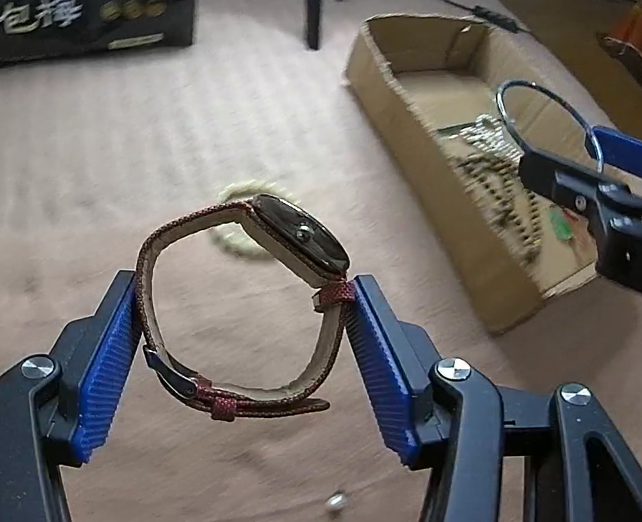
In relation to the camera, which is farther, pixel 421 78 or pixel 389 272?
pixel 421 78

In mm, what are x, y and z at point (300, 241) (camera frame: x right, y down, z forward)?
(-5, -5, 111)

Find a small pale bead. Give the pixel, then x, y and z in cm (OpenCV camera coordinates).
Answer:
(334, 501), at (1.3, 13.3, 21.8)

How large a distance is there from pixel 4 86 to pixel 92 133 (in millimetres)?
113

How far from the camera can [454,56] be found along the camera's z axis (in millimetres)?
401

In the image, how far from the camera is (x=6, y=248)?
23.1 centimetres

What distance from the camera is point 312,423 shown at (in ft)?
0.778

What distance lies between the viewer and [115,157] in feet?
0.931

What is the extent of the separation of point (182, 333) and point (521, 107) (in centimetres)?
36.0

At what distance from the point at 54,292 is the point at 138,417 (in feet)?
0.299

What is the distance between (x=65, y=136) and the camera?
280mm

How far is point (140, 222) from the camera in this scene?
10.47 inches

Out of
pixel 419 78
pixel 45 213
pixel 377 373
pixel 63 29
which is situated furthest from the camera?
pixel 419 78

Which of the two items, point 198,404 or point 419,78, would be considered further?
point 419,78

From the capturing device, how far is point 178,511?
0.650 ft

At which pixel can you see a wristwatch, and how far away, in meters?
[240, 297], 0.260 meters

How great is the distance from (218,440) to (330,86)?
0.977 ft

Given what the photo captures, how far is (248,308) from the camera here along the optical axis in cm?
25.9

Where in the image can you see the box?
[399, 89]

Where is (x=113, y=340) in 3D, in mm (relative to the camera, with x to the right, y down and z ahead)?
(-43, 19, 86)
